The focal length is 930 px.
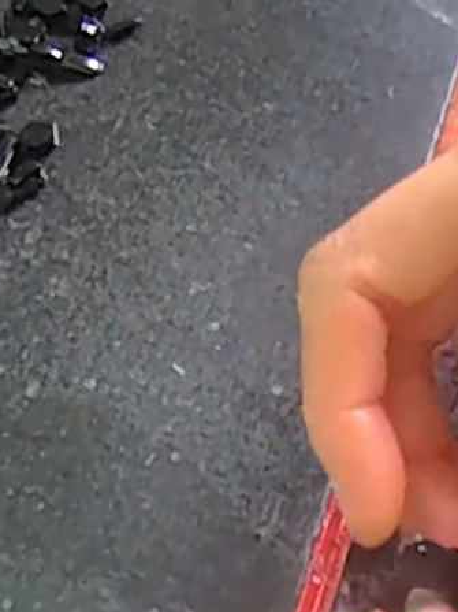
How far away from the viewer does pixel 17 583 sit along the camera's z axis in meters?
0.268

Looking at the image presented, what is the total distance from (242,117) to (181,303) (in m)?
0.078

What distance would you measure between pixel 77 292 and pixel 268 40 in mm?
127

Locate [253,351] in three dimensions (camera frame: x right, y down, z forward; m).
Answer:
(0.008, 0.014, 0.297)

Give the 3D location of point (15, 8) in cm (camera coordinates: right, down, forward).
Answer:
(-8.4, -11.7, 35.3)

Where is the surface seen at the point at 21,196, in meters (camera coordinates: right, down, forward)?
(-0.073, -0.038, 0.321)

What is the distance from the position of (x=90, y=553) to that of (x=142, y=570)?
0.015 meters

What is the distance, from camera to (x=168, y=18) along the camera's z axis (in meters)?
0.359

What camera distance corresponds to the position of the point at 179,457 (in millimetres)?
283

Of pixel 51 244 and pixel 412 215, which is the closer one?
pixel 412 215

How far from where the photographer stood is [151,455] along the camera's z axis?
0.284m

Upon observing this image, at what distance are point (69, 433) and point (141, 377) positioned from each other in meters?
0.027

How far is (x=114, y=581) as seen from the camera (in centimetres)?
26.8

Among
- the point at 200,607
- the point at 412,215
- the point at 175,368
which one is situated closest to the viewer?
the point at 412,215

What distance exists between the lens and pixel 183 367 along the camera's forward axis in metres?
0.295

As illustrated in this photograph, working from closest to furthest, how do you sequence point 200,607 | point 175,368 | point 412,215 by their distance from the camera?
1. point 412,215
2. point 200,607
3. point 175,368

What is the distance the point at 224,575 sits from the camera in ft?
0.884

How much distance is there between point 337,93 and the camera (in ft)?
1.118

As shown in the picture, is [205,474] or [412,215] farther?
[205,474]

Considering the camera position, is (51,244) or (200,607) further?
(51,244)

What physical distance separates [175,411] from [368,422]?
0.426 ft

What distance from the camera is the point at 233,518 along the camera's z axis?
10.84 inches

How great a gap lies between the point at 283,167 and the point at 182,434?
0.102 metres
